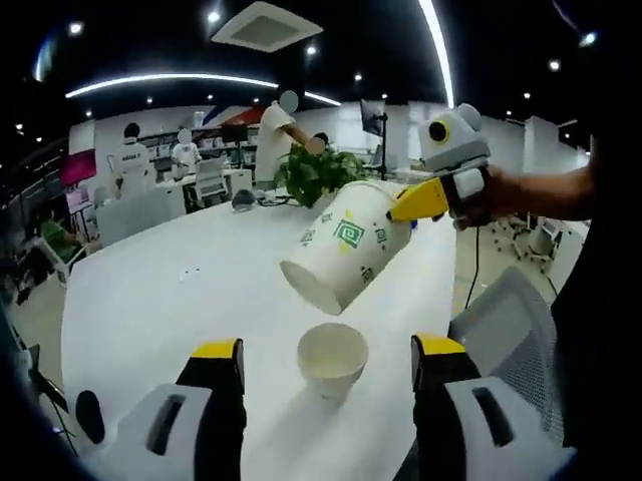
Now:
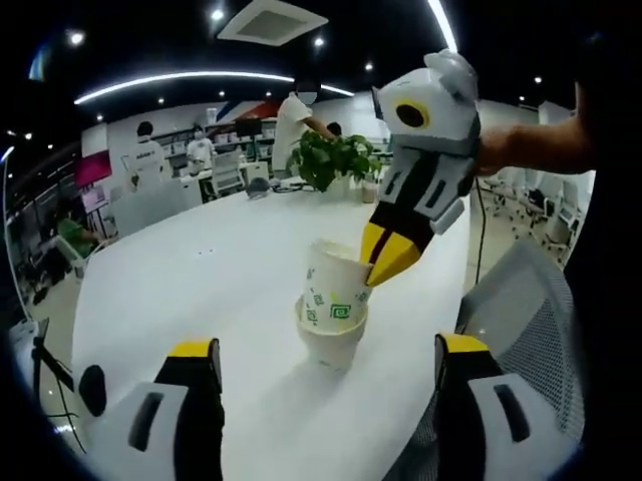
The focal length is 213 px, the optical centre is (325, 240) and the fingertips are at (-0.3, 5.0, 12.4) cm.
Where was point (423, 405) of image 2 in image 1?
[415, 429]
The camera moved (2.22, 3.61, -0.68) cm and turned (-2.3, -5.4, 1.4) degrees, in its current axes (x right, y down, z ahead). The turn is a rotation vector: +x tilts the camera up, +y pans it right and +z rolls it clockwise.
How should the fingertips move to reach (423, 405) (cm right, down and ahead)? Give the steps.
Same point in image 1: (415, 429)
Lens distortion: too large to triangulate
Depth ≈ 17.7 cm
Right of the camera ≈ 11.8 cm
Down from the camera ≈ 19.9 cm
Offset = (right, down, depth) − fingertips = (11.8, 19.9, 17.7) − (-0.3, 5.0, 12.4) = (12.1, 14.9, 5.3) cm
Between the fingers? no
